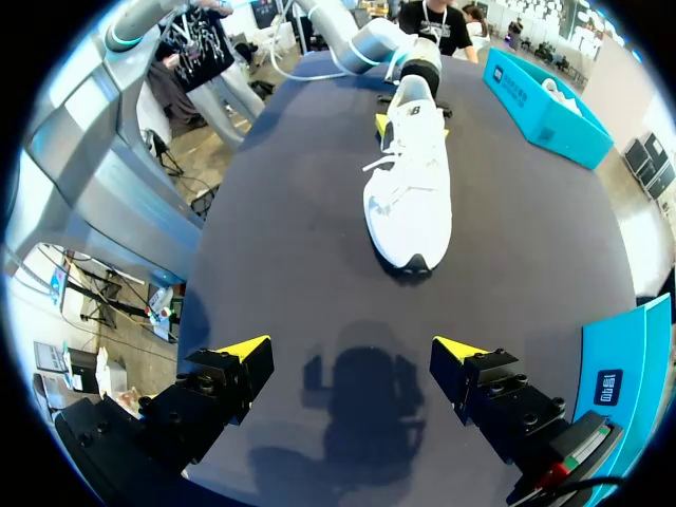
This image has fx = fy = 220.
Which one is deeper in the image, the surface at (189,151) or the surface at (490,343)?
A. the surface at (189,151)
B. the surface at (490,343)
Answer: A
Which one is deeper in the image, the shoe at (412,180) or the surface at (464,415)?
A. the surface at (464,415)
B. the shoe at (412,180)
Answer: B
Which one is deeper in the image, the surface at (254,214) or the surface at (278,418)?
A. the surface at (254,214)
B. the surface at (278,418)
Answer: A
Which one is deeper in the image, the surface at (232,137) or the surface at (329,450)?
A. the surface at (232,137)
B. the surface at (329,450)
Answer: A
